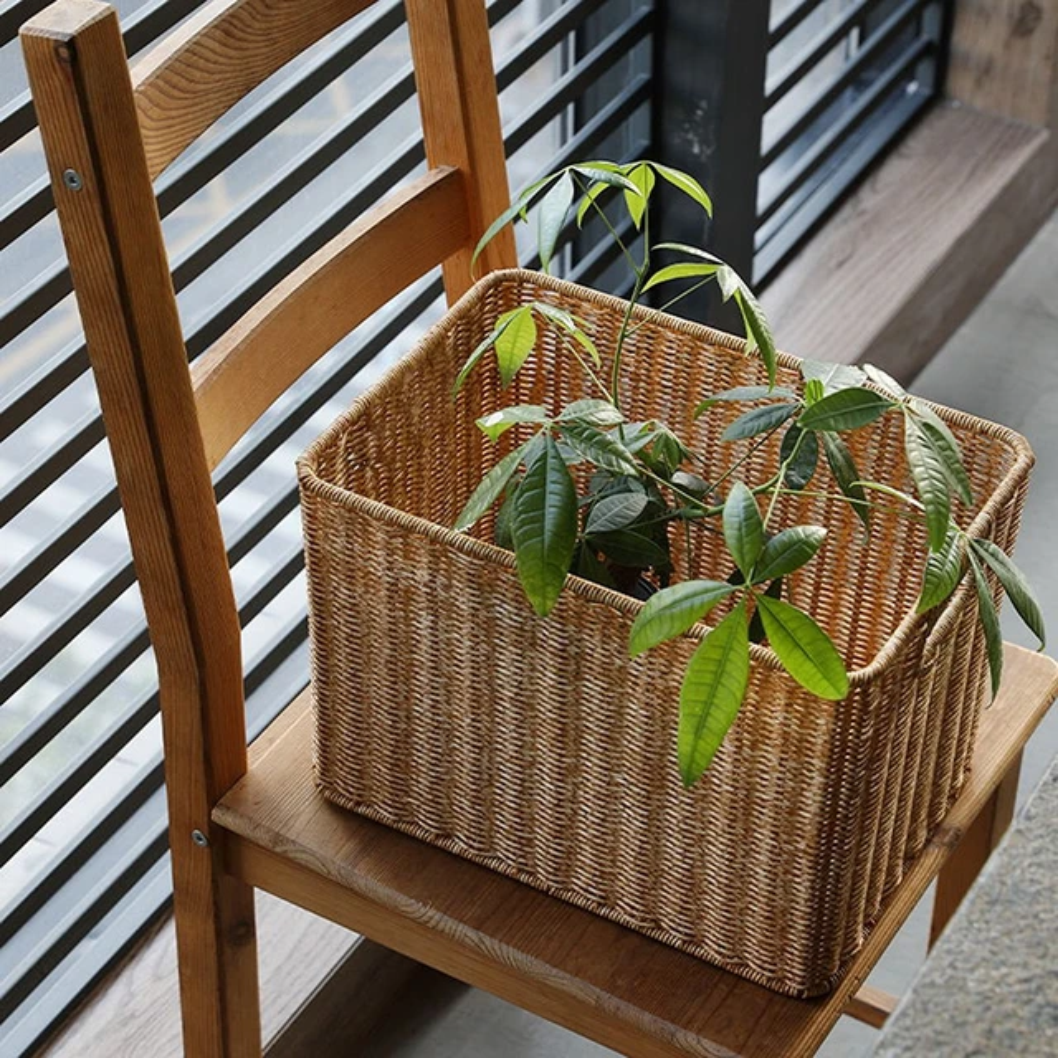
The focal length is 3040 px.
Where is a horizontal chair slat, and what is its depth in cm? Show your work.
Location: (324, 303)
Opposite edges: (199, 419), (460, 181)
Apparent size = √((460 − 199)² + (419 − 181)²) = 353 px
Real size ≈ 19.7 cm
Depth = focal length × real size / apparent size = 3040 × 19.7 / 353 = 169.7 cm
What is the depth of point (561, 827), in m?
1.59
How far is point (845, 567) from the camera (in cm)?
169.7
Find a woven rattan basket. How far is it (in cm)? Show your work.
Location: (607, 718)
Opposite edges: (300, 480), (929, 832)
Apparent size = √((929 − 300)² + (832 − 480)²) = 721 px
Real size ≈ 37.2 cm
Depth = focal length × real size / apparent size = 3040 × 37.2 / 721 = 156.8 cm
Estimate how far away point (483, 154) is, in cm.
175.6
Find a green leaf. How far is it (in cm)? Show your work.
Location: (713, 693)
Opposite edges: (685, 786), (741, 604)
Apparent size = √((741 − 685)² + (786 − 604)²) = 190 px
Real size ≈ 8.8 cm
Depth = focal length × real size / apparent size = 3040 × 8.8 / 190 = 140.8 cm
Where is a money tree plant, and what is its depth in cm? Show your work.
Location: (693, 485)
Opposite edges: (475, 257), (996, 688)
Apparent size = √((996 − 475)² + (688 − 257)²) = 676 px
Real size ≈ 33.8 cm
Depth = focal length × real size / apparent size = 3040 × 33.8 / 676 = 152.0 cm
